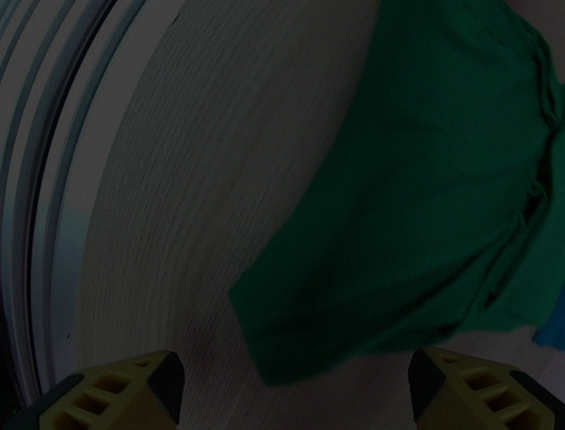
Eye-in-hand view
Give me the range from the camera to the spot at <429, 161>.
roughly 0.132 m

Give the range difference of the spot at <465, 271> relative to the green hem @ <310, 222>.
roughly 0.025 m

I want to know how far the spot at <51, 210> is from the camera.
roughly 0.111 m

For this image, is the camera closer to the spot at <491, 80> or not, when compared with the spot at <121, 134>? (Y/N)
N

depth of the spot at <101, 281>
roughly 0.114 m

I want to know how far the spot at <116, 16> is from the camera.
roughly 0.091 m

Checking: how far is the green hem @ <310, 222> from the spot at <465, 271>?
roughly 0.104 m

